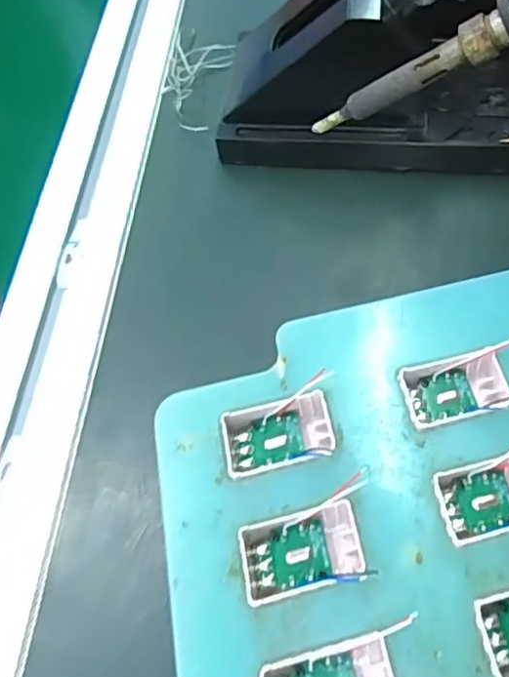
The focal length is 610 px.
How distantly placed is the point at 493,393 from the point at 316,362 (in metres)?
0.058

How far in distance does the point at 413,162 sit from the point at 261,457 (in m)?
0.142

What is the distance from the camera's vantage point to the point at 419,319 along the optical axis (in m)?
0.193

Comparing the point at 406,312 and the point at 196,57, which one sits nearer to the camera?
the point at 406,312

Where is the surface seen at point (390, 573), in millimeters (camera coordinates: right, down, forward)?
(37, 61, 166)

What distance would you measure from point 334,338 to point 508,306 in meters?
0.059

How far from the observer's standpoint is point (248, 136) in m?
0.256

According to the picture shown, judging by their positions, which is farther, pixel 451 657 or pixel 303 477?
pixel 303 477

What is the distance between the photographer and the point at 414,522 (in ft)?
0.556

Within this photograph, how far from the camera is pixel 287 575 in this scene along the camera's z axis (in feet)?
0.580

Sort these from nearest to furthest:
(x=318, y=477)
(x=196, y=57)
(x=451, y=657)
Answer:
(x=451, y=657)
(x=318, y=477)
(x=196, y=57)

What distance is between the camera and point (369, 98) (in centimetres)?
18.0

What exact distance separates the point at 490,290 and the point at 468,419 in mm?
46

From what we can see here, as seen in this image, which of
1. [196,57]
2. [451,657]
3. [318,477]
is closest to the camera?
[451,657]

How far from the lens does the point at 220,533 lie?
0.176 meters

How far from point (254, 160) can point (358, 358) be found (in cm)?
11.9

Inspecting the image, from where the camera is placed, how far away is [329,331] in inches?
7.72

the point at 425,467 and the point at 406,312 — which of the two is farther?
the point at 406,312

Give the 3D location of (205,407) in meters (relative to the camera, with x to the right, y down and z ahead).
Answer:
(-0.013, 0.020, 0.192)

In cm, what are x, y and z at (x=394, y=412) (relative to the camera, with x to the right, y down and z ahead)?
(4.3, 2.2, 18.3)

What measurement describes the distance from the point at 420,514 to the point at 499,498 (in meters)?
0.026

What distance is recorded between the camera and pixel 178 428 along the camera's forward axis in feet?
0.623

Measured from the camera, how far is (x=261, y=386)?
192mm
